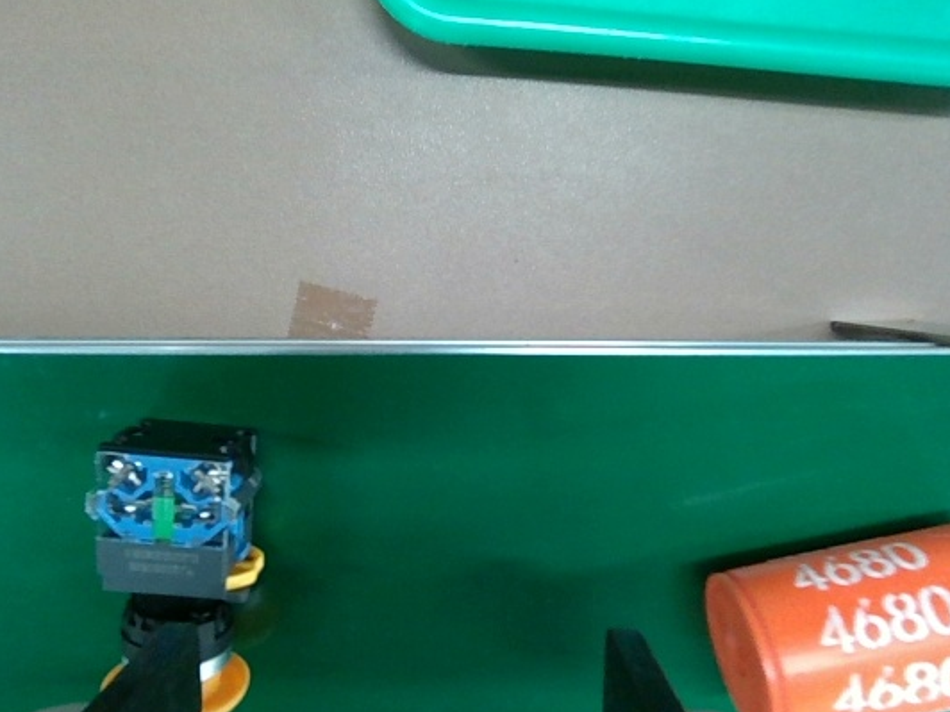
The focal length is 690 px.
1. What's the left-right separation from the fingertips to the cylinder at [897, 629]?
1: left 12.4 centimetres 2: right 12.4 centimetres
2
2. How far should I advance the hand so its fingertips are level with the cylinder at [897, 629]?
1.0 centimetres
